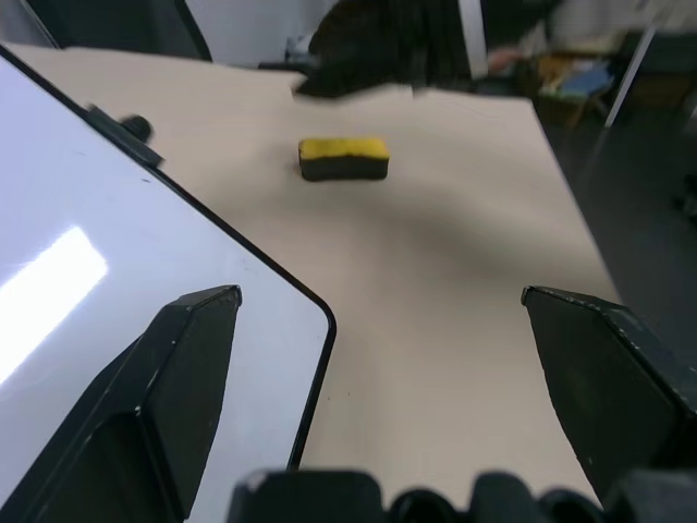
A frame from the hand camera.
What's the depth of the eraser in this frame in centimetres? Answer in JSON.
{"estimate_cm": 32.6}
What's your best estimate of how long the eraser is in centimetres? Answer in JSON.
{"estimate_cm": 6.9}
